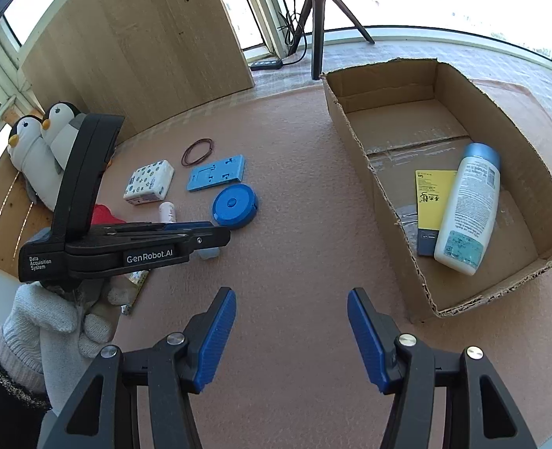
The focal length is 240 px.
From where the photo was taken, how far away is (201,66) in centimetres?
34.5

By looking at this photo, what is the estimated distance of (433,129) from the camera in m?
0.22

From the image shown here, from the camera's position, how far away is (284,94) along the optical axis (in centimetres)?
33.4

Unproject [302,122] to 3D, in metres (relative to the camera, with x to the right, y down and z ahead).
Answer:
(0.032, -0.133, 0.291)

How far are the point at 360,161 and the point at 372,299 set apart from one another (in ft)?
0.36

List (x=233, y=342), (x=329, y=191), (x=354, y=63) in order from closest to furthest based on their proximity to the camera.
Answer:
(x=233, y=342), (x=329, y=191), (x=354, y=63)

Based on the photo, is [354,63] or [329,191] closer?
[329,191]

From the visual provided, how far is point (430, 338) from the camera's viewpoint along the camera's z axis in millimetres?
143

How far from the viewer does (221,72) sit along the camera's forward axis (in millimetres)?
355

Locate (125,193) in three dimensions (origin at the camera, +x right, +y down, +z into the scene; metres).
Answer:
(-0.223, -0.047, 0.305)

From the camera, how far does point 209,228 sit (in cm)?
20.2

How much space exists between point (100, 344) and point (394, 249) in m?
0.24

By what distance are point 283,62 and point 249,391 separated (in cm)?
51.5

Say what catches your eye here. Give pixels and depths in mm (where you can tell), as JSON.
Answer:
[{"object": "table", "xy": [309, 202], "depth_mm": 233}, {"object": "white plastic bottle", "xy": [469, 209], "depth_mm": 141}, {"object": "low cardboard box", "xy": [524, 147]}, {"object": "wooden panel", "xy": [141, 30]}]

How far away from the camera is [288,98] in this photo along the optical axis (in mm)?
326

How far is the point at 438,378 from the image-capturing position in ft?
0.18

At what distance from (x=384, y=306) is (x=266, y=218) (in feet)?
0.45

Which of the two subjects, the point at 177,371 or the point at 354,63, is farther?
the point at 354,63
